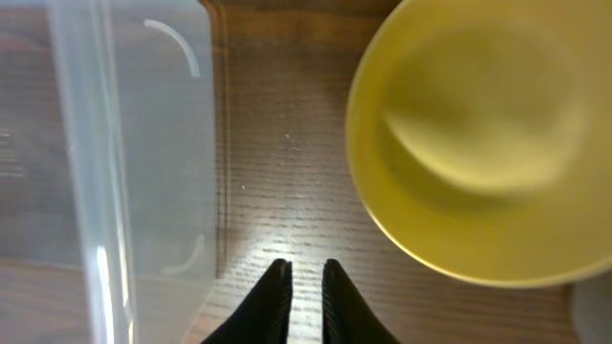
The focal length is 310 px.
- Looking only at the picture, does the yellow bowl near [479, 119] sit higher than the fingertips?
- yes
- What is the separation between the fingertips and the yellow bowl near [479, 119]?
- 0.116 m
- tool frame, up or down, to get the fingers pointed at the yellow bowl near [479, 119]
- up
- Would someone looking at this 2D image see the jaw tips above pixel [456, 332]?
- yes
